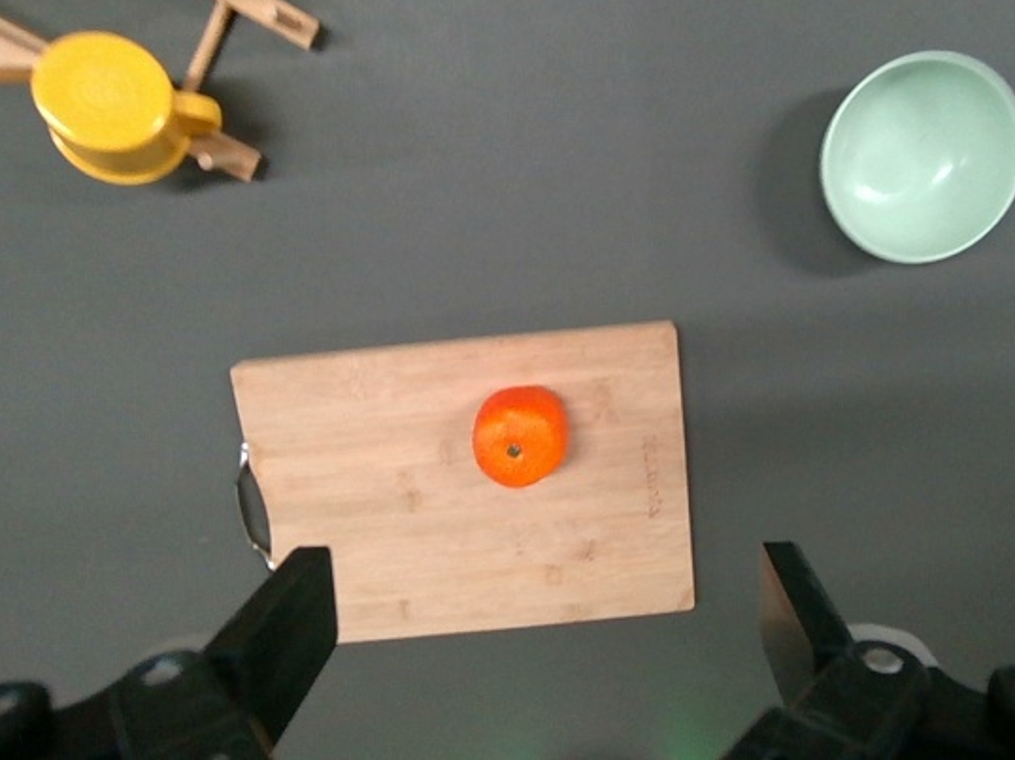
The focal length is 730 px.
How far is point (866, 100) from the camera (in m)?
0.50
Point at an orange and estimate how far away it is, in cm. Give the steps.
Position in the image: (521, 429)
Edges: (519, 387), (519, 485)
Size in pixels = 485 − 387 = 98 px
Actual size ≈ 6.9 cm
Depth = focal length × actual size / size in pixels = 730 × 6.9 / 98 = 51.4 cm
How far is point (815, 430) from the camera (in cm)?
57.6
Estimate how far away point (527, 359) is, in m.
0.54
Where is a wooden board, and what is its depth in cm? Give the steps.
Position in the image: (357, 434)
Edges: (267, 504), (684, 464)
Size in pixels = √((684 − 267)² + (504 − 464)²) = 419 px
Actual size ≈ 32.6 cm
Depth = focal length × actual size / size in pixels = 730 × 32.6 / 419 = 56.8 cm
